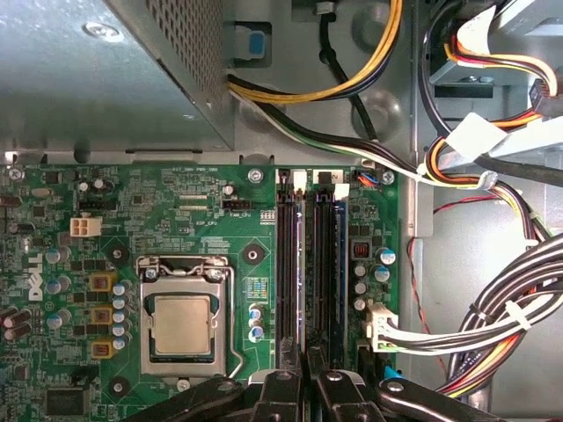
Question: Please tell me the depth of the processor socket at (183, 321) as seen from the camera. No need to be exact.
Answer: The camera is 19 centimetres from the processor socket at (183, 321).

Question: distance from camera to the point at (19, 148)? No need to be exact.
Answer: Estimated at 19 centimetres.

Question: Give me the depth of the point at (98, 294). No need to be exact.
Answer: 19 centimetres, roughly.

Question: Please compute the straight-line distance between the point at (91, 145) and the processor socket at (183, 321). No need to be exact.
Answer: The distance is about 11 centimetres.

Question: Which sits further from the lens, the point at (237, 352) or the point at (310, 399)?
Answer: The point at (237, 352) is the more distant one.

